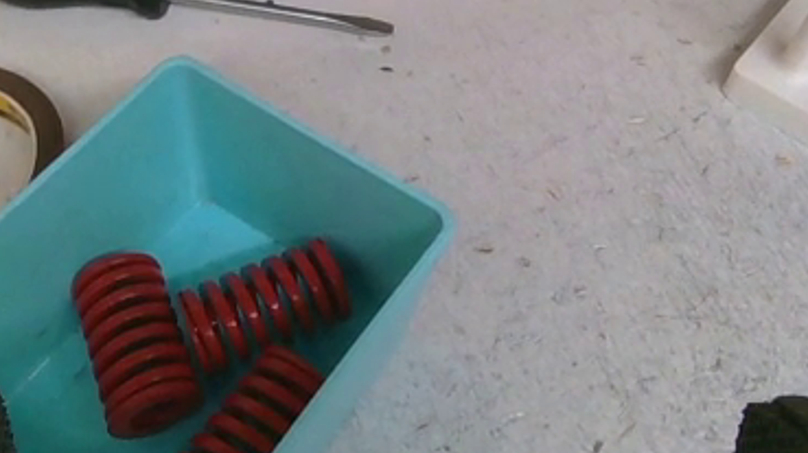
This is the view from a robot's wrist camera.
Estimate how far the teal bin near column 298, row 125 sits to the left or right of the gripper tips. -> Taken left-right from the claw, the teal bin near column 298, row 125 is located 2.6 centimeters to the left.
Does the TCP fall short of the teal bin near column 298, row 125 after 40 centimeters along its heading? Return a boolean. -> False
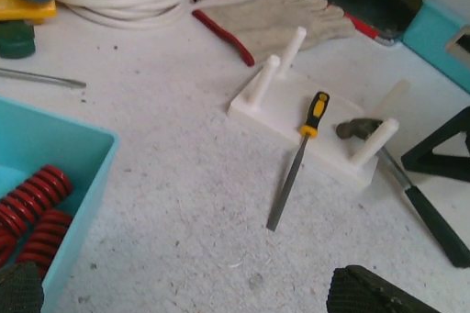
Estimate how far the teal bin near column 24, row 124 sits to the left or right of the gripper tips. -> Taken left-right from the claw, the teal bin is located 11.7 centimeters to the left.
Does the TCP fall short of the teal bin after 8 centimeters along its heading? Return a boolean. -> True
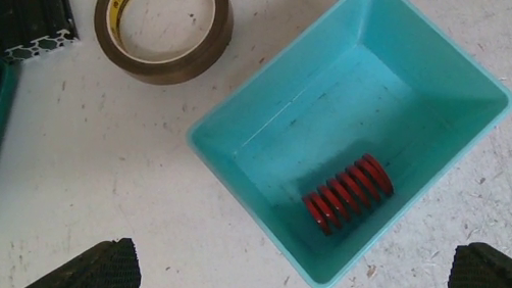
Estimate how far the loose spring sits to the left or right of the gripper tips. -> Taken left-right from the claw, the loose spring is located 2.8 centimeters to the right.
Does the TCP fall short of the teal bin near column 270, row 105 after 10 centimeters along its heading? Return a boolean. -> True
